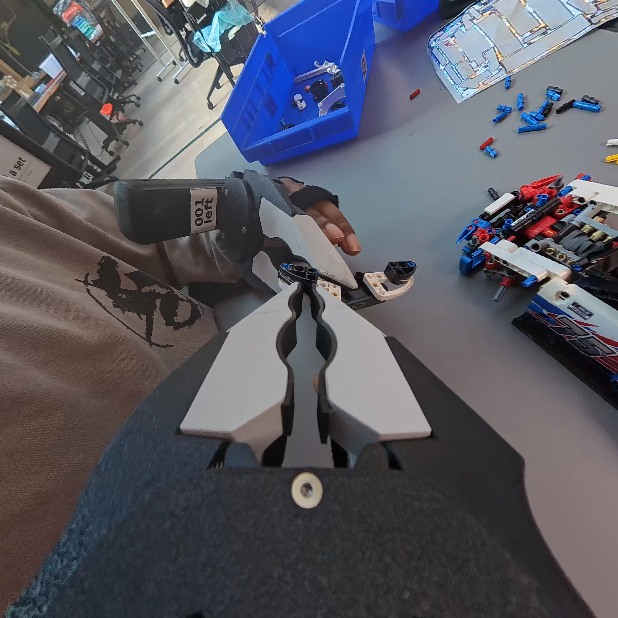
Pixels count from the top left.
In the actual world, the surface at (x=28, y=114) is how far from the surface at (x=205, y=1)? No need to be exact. About 199 cm.
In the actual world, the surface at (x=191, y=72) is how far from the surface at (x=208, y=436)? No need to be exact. About 498 cm.
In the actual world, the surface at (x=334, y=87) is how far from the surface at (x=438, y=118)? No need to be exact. About 24 cm.
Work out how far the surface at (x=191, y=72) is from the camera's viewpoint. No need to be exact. The camera is 351 cm from the surface at (x=191, y=72).
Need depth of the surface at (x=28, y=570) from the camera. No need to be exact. About 15 cm.
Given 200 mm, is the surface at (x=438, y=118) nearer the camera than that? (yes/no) no
